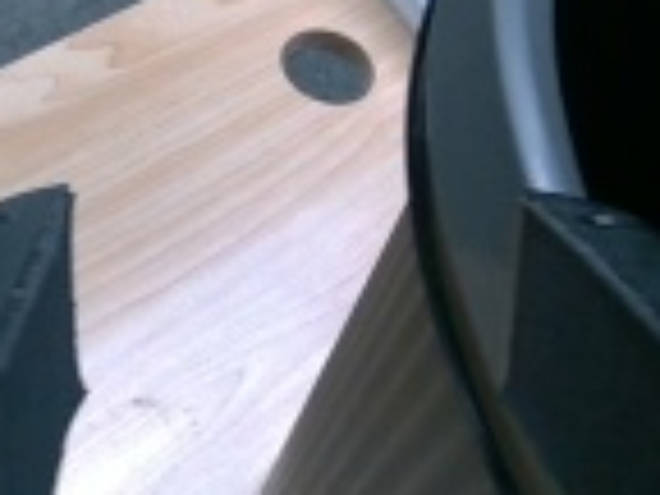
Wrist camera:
1. how far away is the surface at (222,66) from the camera in this shot
[centimetres]
Roughly 49.6 cm
2. how far away is the surface at (112,442) from the camera in this shot
[centimetres]
Roughly 38.4 cm
3. how far away is the surface at (588,336) from the camera in this shot
[centimetres]
Roughly 8.8 cm
4. how far away is the surface at (6,327) from the camera in this shot
[centimetres]
Roughly 7.7 cm
5. how far away is the surface at (176,43) from the camera in this shot
[centimetres]
Roughly 49.5 cm
